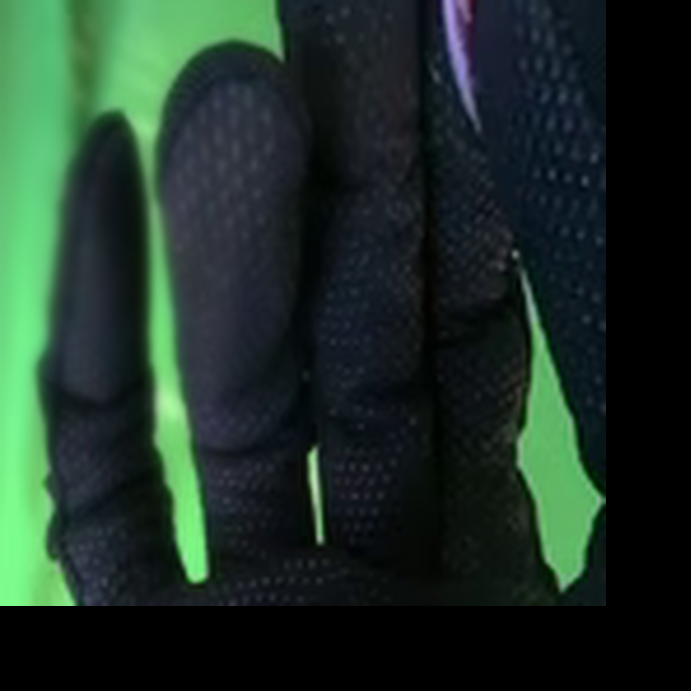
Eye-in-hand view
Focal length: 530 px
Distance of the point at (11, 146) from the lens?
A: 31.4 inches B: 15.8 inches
A
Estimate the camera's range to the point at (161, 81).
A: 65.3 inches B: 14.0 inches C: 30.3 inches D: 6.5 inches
C
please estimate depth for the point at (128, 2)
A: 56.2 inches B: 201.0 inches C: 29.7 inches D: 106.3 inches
C
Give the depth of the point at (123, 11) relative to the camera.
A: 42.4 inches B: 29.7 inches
B
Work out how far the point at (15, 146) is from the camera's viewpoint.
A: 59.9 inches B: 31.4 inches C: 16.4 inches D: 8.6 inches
B
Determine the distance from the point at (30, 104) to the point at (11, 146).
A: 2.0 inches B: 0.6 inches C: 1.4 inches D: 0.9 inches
A
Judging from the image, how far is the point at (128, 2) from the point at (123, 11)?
0.4 inches
